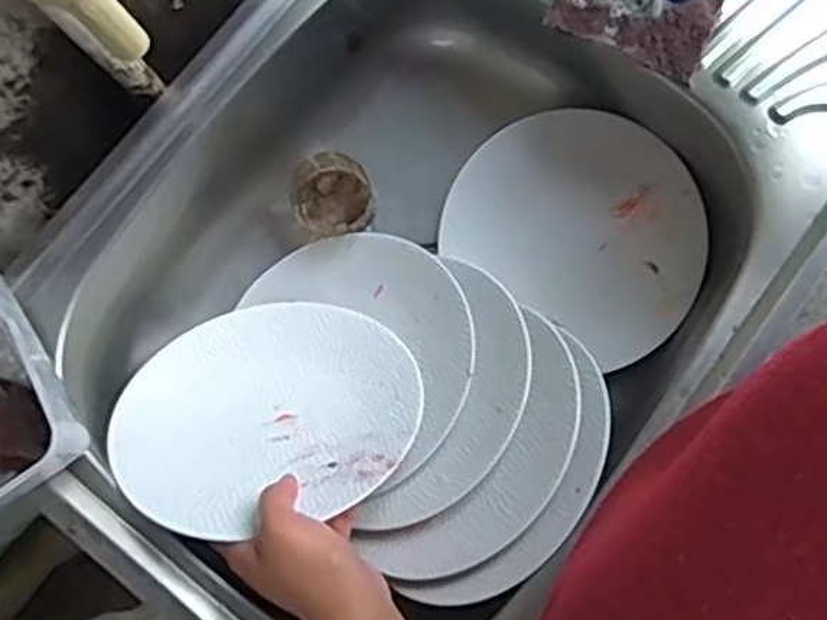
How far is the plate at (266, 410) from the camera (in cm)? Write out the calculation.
Endpoints: (109, 422), (422, 422)
Physical size ≈ 21.6 cm
Size in the image = 422 − 109 = 313 px
Focal length ≈ 840 px
Depth = focal length × physical size / size in the image = 840 × 21.6 / 313 = 58.0 cm
